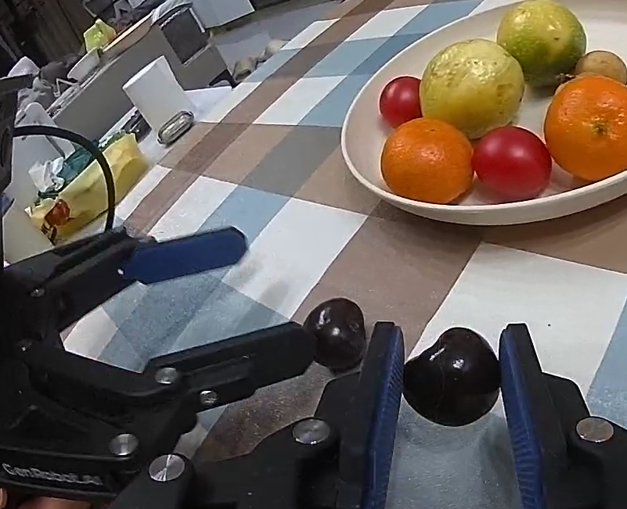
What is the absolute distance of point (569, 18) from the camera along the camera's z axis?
19.5 cm

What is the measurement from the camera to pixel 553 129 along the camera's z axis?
0.168m

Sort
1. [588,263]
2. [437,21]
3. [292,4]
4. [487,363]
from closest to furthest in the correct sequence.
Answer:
[487,363] → [588,263] → [437,21] → [292,4]

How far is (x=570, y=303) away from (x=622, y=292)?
0.065ft

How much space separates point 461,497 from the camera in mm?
132

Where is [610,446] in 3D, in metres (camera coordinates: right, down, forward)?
(0.047, 0.034, 0.064)

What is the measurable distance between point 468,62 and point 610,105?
2.88 inches

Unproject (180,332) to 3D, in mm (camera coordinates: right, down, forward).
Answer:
(-79, 45, 270)

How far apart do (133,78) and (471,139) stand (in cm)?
76.2

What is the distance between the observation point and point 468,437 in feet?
0.472

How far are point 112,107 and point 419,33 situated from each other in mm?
1163

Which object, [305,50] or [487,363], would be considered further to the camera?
[305,50]

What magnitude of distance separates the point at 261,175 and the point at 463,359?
25.3 centimetres

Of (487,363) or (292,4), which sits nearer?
(487,363)

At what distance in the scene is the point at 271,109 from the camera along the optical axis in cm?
41.8

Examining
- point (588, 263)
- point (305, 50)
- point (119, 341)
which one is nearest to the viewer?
point (588, 263)

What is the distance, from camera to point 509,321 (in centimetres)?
16.3

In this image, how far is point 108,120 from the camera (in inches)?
50.53

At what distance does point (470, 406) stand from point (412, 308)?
0.262 ft

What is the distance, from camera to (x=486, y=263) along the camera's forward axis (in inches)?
7.32

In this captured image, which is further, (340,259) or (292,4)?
(292,4)

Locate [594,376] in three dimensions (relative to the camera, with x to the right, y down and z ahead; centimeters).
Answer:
(8.7, 4.1, 13.1)

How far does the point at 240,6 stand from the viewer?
304.3cm
